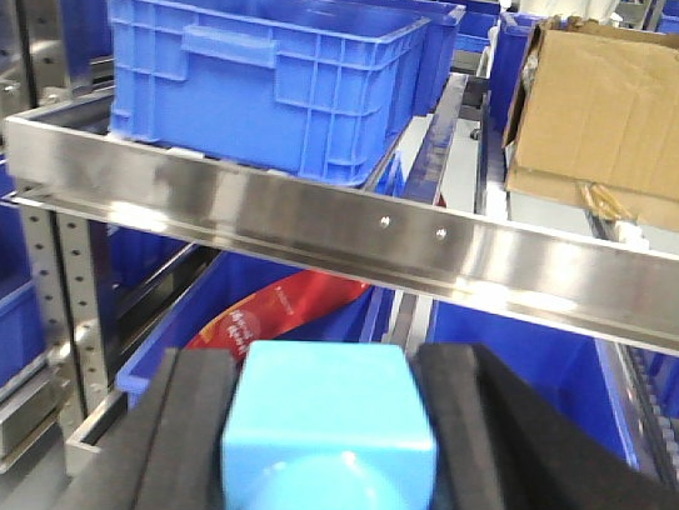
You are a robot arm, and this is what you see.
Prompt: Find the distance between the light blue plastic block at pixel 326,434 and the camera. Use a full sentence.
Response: Seen from the camera, the light blue plastic block at pixel 326,434 lies at a depth of 9 cm.

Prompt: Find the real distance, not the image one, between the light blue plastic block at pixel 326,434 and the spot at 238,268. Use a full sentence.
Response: The light blue plastic block at pixel 326,434 and the spot at 238,268 sit about 130 cm from each other.

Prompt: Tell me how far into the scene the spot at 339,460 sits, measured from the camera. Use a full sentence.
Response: Looking through the camera, the spot at 339,460 is about 8 cm away.

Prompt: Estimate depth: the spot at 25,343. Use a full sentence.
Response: The camera sees the spot at 25,343 at a depth of 112 cm.

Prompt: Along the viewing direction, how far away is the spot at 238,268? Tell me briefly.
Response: The spot at 238,268 sits 136 cm from the camera.

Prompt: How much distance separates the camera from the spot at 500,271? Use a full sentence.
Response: The estimated depth of the spot at 500,271 from the camera is 63 cm.

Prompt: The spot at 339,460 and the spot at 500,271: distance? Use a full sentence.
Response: The direct distance between the spot at 339,460 and the spot at 500,271 works out to 57 cm.

